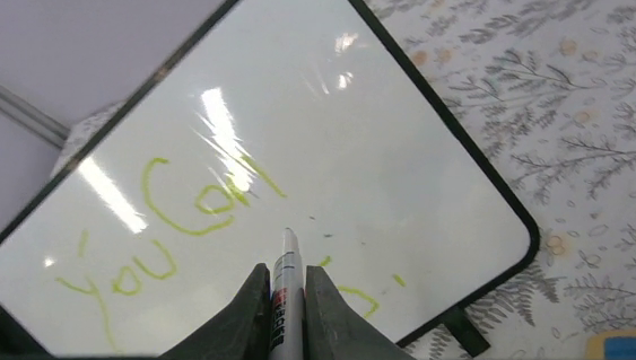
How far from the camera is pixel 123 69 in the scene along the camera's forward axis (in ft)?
2.370

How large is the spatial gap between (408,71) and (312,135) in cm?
5.7

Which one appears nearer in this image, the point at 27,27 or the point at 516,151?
the point at 516,151

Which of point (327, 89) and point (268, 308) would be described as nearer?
point (268, 308)

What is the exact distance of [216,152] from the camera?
0.876ft

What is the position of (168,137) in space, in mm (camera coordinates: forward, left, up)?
(268, 82, 23)

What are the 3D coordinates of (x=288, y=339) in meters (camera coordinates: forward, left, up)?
(0.105, 0.007, -0.035)

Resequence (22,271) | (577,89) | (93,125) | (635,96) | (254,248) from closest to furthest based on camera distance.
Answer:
(254,248) → (22,271) → (635,96) → (577,89) → (93,125)

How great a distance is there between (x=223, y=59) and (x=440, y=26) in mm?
279

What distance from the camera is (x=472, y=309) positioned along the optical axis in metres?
0.307

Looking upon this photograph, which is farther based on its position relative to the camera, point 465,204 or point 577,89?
point 577,89

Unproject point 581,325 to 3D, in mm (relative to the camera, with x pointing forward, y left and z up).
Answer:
(271, -146, -81)

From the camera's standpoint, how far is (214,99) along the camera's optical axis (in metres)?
0.260

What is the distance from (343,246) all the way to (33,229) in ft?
0.626

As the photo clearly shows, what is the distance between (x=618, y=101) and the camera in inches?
13.13

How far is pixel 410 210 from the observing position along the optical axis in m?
0.264

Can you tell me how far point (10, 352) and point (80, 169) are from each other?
14.8 cm

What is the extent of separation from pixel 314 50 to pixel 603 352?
20.8cm

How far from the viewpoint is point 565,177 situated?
32.4 centimetres

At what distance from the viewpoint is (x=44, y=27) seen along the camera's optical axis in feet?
2.193

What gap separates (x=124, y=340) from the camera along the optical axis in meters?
0.305

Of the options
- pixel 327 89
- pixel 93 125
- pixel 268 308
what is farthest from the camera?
pixel 93 125

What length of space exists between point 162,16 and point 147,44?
6.2 cm
